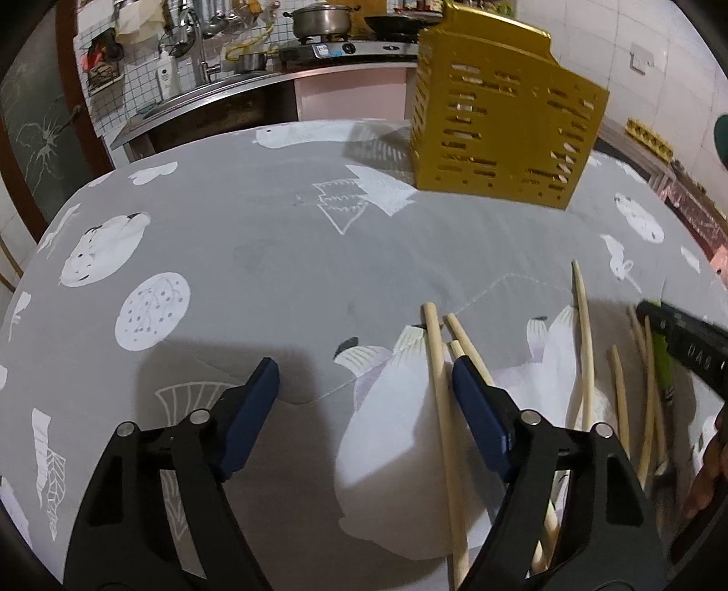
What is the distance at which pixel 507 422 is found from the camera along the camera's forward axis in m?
0.07

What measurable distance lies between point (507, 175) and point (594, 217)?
11.7cm

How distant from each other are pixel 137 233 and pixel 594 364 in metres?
0.35

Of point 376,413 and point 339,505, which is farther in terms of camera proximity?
point 376,413

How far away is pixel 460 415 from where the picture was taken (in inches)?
4.27

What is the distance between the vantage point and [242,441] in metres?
0.07

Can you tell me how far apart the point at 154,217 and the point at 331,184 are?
162mm

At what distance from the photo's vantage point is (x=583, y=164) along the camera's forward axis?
17.1 cm

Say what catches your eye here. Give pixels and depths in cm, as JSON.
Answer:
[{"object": "yellow slotted utensil holder", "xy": [505, 132], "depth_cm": 16.5}]

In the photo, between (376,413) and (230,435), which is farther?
(376,413)

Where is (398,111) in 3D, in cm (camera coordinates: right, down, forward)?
(16.2, -82.5, 111.0)

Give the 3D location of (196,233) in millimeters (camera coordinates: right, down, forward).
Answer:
(-123, -41, 178)

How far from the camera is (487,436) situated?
0.07 meters

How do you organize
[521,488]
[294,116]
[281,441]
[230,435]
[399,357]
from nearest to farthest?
[521,488] → [230,435] → [281,441] → [399,357] → [294,116]

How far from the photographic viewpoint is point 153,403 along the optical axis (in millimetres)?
104

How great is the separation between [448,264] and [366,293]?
5.3 cm

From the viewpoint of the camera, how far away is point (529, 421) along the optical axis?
6.5cm

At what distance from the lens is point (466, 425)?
0.10 m
